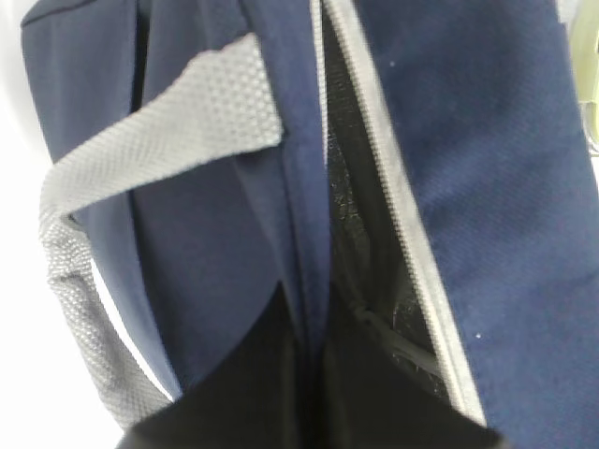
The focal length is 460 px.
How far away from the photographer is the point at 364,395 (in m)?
0.069

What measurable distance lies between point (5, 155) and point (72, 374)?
136 millimetres

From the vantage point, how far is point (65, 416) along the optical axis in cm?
28.7

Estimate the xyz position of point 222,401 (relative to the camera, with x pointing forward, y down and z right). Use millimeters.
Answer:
(66, 27, -11)

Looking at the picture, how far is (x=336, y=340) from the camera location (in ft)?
0.288

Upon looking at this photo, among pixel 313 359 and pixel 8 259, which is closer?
pixel 313 359

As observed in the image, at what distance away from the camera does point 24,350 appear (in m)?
0.273

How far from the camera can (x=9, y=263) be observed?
265mm

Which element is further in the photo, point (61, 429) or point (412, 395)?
point (61, 429)

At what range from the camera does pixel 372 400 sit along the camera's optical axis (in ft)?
0.219

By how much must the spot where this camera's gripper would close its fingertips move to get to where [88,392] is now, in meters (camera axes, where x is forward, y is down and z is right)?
(0.169, 0.083, -0.134)

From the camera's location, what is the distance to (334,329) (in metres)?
0.092

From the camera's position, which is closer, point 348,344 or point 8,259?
point 348,344

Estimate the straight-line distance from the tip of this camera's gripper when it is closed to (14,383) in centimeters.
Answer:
24.0

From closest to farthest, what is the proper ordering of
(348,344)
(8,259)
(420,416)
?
1. (420,416)
2. (348,344)
3. (8,259)

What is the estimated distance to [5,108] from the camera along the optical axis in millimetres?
255

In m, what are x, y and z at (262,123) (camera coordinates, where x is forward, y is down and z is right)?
(0.089, -0.016, -0.007)

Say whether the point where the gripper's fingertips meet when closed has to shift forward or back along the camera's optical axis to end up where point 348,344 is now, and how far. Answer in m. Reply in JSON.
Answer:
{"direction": "back", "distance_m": 0.034}

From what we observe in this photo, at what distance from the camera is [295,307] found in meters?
0.095

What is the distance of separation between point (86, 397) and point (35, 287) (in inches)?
3.02

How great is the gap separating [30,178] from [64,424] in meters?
0.152

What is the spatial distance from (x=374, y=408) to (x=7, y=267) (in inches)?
10.52

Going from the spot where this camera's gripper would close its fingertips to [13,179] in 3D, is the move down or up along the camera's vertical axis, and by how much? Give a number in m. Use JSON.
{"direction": "up", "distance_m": 0.049}

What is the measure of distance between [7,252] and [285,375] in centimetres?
25.0

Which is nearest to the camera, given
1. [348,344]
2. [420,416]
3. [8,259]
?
[420,416]

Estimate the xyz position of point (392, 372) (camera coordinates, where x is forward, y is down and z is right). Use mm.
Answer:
(77, 27, 16)
